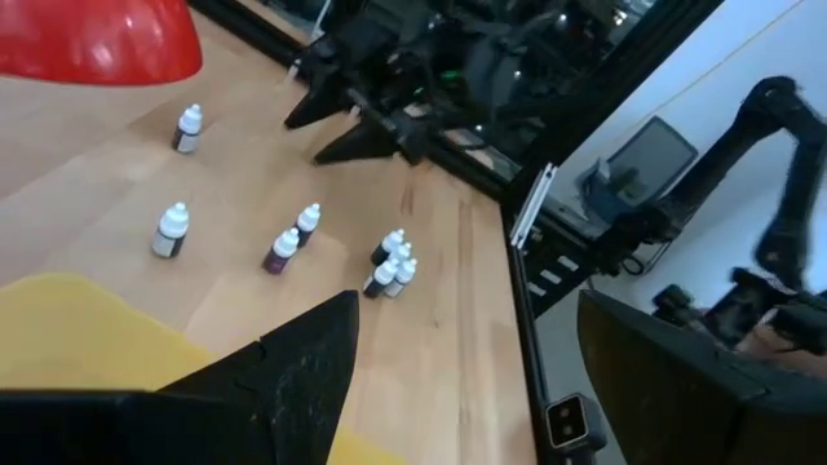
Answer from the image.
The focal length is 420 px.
Along the camera's depth axis, the red desk lamp located at x=110, y=43 relative to the small bottle located at x=282, y=251 is closer.
The sideways direction that takes the gripper away from the red desk lamp located at x=110, y=43 is right.
The horizontal direction the small bottle located at x=282, y=251 must move in the image to reach the red desk lamp located at x=110, y=43 is left.
In the photo, the red desk lamp located at x=110, y=43 appears, relative to the white-capped bottle located at x=406, y=271, more to the left.
the white-capped bottle located at x=406, y=271 is the destination; in depth from the camera, the red desk lamp located at x=110, y=43 goes farther
The way the white-capped bottle located at x=406, y=271 must go, vertically in the frame, to land at the red desk lamp located at x=110, y=43 is up.
